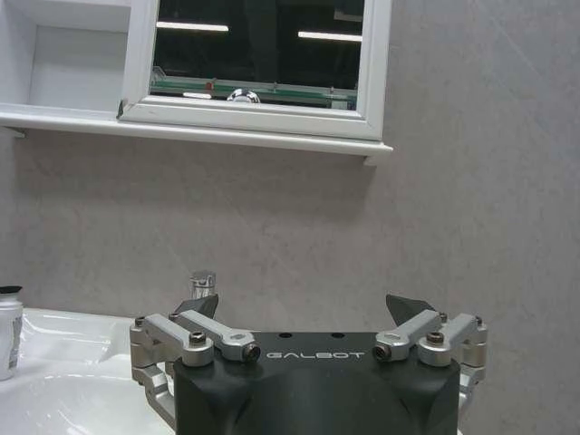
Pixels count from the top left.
Input: For this image, determine the depth of the spot at pixel (42,158). In inches, please. Leave out the unit.
Output: 30.2
Input: Looking at this photo, what's the depth of the spot at pixel (517,105)? In inches, please. Leave out the unit.
Output: 29.1
Input: Of the two, the spot at pixel (442,182) and the spot at pixel (14,310), which is closest to the camera?
Output: spot at pixel (14,310)
Input: Estimate depth: the spot at pixel (565,110). In inches, please. Leave out the unit.
Output: 29.0
Input: what is distance of the spot at pixel (533,398) to the camera
In inches, please. Leave out the unit.
Output: 28.3
Input: Tell me the distance from the viewpoint to the spot at pixel (259,291). In inches, please. Leave out the unit.
Output: 29.2
Input: If I drew a straight line from the spot at pixel (14,310) to the spot at pixel (533,398), how long would it be? In inches, please. Leave out the unit.
Output: 38.8
Input: What's the length of the vector from the spot at pixel (442,182) to the spot at pixel (259,291)? In inches, please. Leave out the unit.
Output: 17.6
